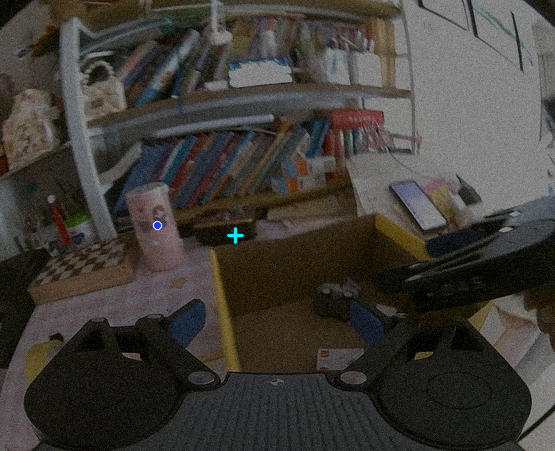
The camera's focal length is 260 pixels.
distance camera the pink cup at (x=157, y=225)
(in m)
Around 0.445 m.
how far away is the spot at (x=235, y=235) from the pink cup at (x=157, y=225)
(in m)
Around 0.168 m.
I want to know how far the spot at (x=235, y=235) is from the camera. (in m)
Around 0.544 m.
